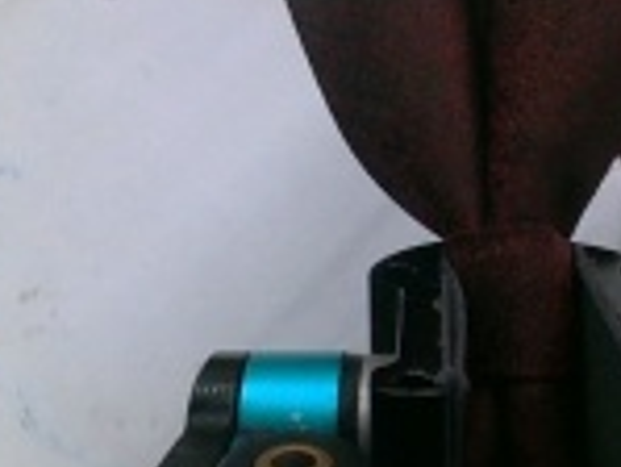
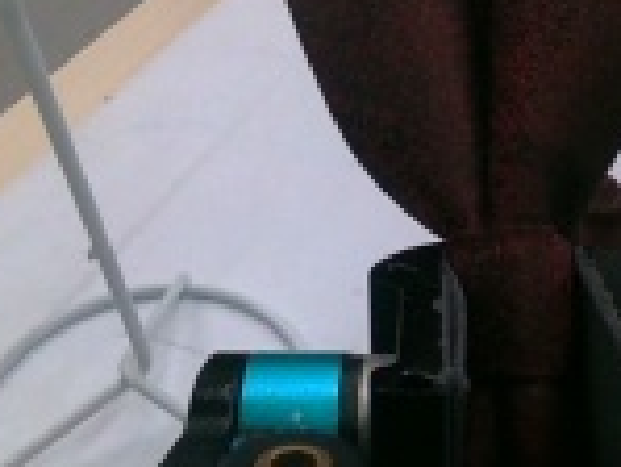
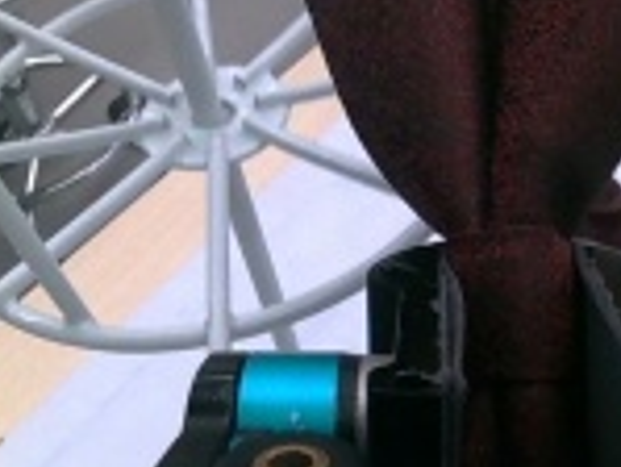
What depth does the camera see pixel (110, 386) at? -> 0.39 m
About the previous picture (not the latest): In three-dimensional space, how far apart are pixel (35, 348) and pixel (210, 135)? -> 0.15 m
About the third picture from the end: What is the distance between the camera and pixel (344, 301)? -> 0.20 m
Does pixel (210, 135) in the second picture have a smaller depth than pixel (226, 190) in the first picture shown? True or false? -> false
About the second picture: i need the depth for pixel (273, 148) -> 0.47 m
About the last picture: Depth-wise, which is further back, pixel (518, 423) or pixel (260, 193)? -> pixel (260, 193)
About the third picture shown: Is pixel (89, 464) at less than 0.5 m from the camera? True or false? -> true
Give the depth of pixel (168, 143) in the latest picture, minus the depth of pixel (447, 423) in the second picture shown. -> 0.09 m
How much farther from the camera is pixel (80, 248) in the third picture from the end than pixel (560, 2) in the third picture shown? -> 0.12 m
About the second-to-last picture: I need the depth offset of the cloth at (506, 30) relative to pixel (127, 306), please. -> -0.23 m
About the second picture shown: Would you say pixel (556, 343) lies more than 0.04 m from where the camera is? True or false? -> true
